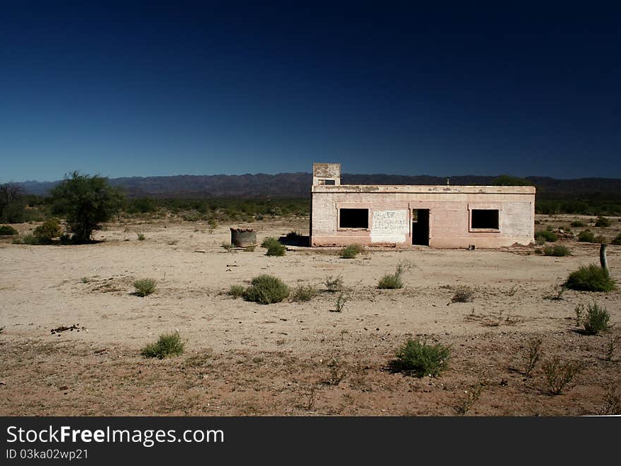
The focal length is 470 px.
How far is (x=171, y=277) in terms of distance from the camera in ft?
49.6

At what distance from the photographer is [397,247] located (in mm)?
23297

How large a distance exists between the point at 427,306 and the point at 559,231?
2570 cm

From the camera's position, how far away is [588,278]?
1298 centimetres

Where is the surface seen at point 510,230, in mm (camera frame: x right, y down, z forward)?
(10022, -142, 23375)

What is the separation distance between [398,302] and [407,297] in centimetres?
68

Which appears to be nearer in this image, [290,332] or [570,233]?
[290,332]

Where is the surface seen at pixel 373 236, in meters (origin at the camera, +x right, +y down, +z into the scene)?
(3.19, 0.18, 23.38)

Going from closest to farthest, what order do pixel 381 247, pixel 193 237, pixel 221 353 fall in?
pixel 221 353 < pixel 381 247 < pixel 193 237

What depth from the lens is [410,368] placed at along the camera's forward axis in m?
7.02

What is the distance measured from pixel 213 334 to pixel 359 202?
15456 mm

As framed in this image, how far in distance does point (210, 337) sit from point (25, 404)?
3.34 metres

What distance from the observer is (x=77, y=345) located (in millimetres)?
8250

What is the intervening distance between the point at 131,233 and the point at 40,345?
2481 cm

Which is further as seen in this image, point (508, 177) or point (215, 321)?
point (508, 177)

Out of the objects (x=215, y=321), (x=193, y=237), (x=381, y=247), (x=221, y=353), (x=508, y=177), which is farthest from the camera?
(x=508, y=177)

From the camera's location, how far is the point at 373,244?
23375mm

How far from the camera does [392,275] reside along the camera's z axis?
48.7 feet

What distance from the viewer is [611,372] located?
6848 millimetres

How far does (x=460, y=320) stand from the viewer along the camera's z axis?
386 inches

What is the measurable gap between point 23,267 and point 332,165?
1653 centimetres

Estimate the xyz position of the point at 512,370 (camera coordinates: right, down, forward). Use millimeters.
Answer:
(3018, 2058, 6965)

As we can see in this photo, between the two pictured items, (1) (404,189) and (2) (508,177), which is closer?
(1) (404,189)
